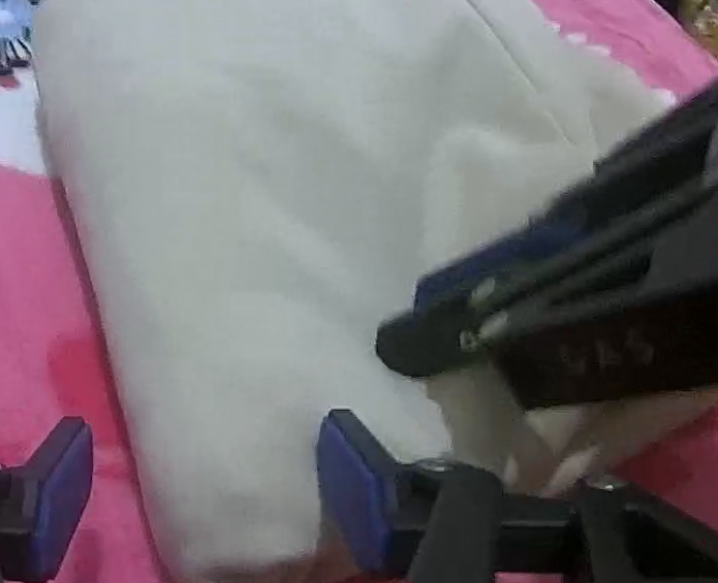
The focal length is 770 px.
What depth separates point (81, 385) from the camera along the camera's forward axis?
0.675ft

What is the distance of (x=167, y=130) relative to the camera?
0.214 metres

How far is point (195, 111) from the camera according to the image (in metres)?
0.218

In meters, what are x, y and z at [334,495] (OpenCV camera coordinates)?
(-0.004, 0.036, 0.133)

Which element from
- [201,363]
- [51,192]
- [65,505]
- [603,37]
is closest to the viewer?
[65,505]

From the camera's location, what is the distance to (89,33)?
24.5 centimetres

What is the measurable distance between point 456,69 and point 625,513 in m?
0.208

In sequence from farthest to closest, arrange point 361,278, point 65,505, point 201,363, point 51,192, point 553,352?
1. point 51,192
2. point 361,278
3. point 201,363
4. point 553,352
5. point 65,505

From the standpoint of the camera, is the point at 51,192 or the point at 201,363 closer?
the point at 201,363

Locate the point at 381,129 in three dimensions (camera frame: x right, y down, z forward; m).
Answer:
(0.008, -0.051, 0.243)

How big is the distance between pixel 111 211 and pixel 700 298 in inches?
6.05

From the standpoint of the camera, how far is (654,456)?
0.754 ft

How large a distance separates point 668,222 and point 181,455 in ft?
0.367

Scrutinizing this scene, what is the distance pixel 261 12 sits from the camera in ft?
0.847

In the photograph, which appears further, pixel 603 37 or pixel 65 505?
pixel 603 37

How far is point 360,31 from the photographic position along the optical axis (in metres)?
0.266

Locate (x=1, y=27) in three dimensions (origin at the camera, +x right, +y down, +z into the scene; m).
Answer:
(-0.168, -0.128, 0.328)

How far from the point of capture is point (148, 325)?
18.3 centimetres

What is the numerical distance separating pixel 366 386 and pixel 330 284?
0.108 ft

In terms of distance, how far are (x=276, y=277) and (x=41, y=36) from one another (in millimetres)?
146

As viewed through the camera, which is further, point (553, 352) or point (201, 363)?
point (201, 363)

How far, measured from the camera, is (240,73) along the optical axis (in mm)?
231

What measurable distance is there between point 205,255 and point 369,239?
0.052m
